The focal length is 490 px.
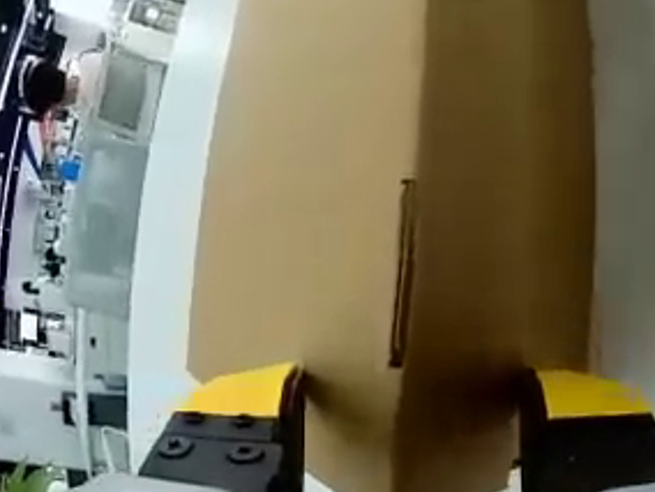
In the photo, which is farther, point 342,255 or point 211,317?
point 211,317

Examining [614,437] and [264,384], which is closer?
[614,437]

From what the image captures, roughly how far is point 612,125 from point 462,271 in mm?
94

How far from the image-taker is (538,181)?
12.8 centimetres

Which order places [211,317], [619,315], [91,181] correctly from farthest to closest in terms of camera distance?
[91,181] > [211,317] > [619,315]

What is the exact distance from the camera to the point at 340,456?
0.118 m

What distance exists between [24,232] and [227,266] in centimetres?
613.5

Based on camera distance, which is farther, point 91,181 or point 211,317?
point 91,181

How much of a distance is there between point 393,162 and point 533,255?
4.9 cm

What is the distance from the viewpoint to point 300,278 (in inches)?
5.49

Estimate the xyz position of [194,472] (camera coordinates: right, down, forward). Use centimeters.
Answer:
(-2.4, 3.9, 7.5)

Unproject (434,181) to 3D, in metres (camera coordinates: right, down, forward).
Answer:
(0.024, -0.014, 0.107)

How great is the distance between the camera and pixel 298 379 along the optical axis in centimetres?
11.6

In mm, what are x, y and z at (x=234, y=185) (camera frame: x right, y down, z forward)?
(-37, -23, 190)

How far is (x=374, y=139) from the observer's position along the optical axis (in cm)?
11.7

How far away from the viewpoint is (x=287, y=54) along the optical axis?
0.166 metres

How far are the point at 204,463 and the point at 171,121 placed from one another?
84.2 centimetres

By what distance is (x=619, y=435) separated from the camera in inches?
2.89

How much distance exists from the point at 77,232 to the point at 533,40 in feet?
4.192

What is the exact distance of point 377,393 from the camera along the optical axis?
109mm

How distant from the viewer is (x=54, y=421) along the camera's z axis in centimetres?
444.7

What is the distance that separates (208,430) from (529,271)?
0.296ft

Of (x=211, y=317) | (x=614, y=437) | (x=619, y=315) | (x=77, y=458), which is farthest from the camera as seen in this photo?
(x=77, y=458)
